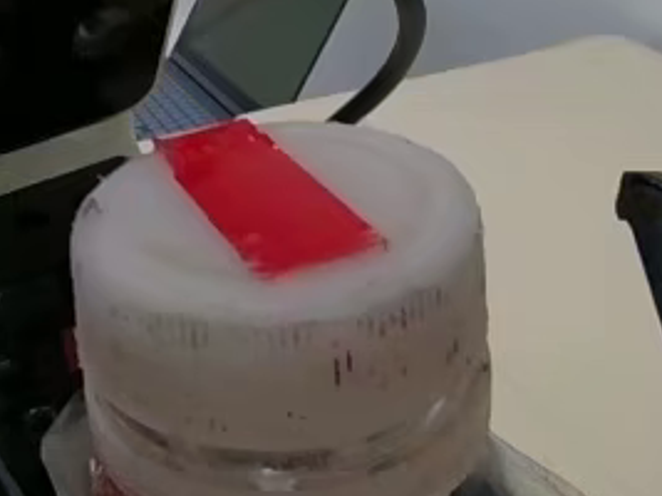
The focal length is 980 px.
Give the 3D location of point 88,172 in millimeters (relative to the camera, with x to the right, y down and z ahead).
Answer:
(-38, -12, 152)

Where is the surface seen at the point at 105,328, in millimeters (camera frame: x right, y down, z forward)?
(-20, 7, 87)

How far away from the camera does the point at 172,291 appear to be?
0.08 m

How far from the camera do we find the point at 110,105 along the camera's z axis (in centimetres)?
14.1

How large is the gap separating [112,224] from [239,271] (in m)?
0.02

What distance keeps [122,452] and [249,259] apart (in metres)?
0.02

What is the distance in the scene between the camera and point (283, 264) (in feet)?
0.28

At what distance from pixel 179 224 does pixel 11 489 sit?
59 mm

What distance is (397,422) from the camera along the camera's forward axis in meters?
0.09

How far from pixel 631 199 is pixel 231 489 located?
4.8cm

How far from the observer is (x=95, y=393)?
0.09m

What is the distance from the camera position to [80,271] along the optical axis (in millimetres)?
91

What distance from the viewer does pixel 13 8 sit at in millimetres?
114

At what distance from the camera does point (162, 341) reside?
0.08 metres

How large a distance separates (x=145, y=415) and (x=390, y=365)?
0.071ft

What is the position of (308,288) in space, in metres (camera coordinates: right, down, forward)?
(-0.002, 0.003, 0.082)

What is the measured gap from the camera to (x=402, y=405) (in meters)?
0.09
